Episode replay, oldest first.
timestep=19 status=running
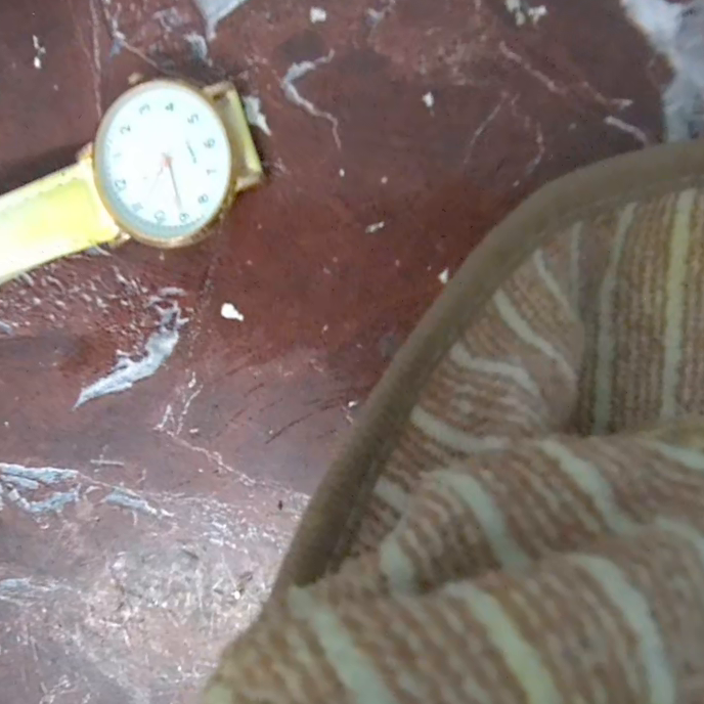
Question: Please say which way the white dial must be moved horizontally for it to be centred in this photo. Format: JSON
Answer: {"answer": "right"}

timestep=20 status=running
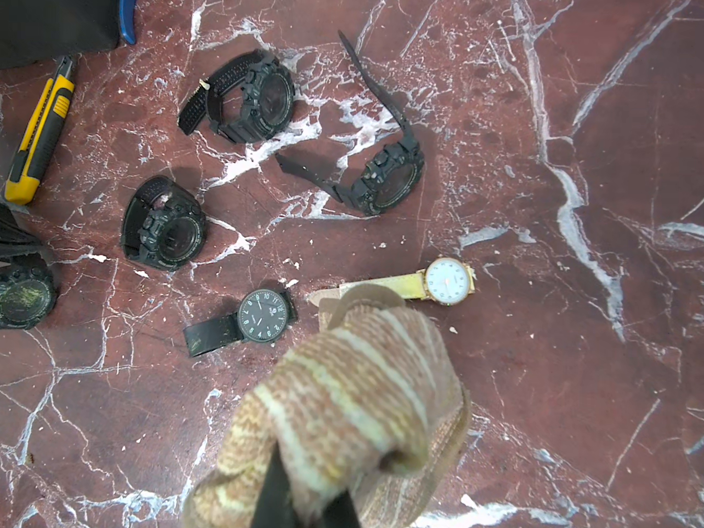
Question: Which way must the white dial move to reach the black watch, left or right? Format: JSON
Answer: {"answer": "left"}

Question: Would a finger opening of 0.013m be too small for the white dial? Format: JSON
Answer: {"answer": true}

